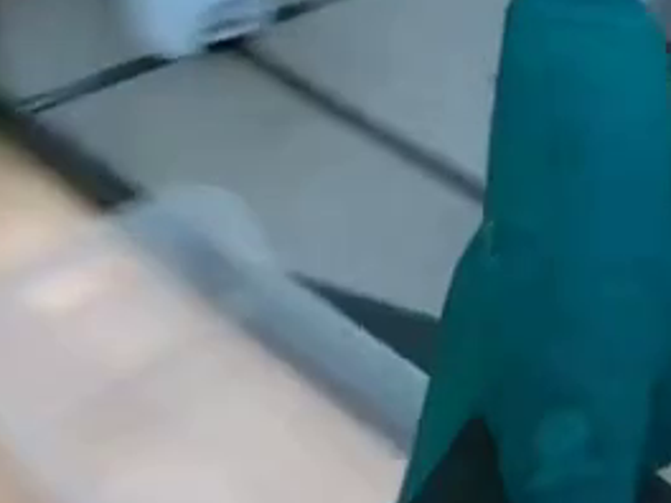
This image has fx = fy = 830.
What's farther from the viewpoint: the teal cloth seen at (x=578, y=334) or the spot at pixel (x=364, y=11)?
The spot at pixel (x=364, y=11).

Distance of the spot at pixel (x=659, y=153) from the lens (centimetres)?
9.5cm.

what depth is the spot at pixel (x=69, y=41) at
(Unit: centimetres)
235.0cm.

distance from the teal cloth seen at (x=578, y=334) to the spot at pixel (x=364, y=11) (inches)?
103.1in.

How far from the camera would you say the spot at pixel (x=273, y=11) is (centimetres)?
256.0cm.

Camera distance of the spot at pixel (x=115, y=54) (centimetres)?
231.9cm.

